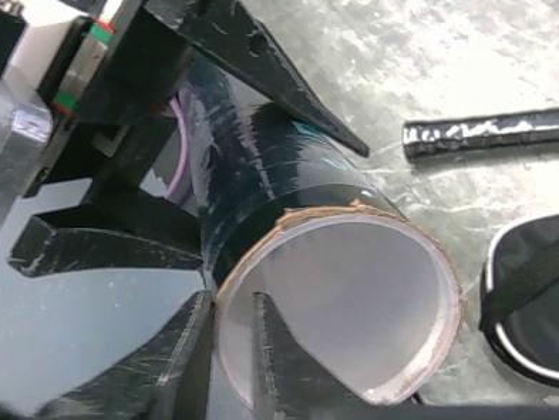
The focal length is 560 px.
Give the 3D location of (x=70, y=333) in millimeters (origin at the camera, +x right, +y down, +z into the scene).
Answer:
(-204, 121, 530)

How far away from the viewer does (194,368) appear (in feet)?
0.339

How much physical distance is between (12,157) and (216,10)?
0.266 feet

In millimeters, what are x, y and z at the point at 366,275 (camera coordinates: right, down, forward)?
(24, 18, 154)

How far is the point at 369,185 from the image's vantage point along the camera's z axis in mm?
166

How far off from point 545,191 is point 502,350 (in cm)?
11.9

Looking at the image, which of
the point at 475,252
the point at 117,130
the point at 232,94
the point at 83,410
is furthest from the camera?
the point at 475,252

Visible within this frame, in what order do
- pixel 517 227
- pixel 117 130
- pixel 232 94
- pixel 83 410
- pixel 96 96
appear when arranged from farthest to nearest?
pixel 517 227 > pixel 232 94 > pixel 117 130 > pixel 96 96 > pixel 83 410

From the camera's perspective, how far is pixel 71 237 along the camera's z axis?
18.4 cm

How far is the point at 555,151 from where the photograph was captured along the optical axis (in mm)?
387

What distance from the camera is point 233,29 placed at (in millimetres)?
183

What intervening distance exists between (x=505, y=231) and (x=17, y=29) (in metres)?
0.312

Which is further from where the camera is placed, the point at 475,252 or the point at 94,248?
the point at 475,252

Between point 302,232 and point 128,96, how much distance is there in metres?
0.093

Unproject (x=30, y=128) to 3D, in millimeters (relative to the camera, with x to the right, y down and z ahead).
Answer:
(-56, -18, 123)

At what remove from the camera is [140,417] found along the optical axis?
0.221 feet

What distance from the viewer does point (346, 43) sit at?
0.485 m

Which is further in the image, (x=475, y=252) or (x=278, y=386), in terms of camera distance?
(x=475, y=252)

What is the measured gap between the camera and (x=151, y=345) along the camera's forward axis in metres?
0.101

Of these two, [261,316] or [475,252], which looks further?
[475,252]

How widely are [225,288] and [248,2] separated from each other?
1.523 feet

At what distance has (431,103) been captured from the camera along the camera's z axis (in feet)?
1.432

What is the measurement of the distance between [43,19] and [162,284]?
1.191 feet
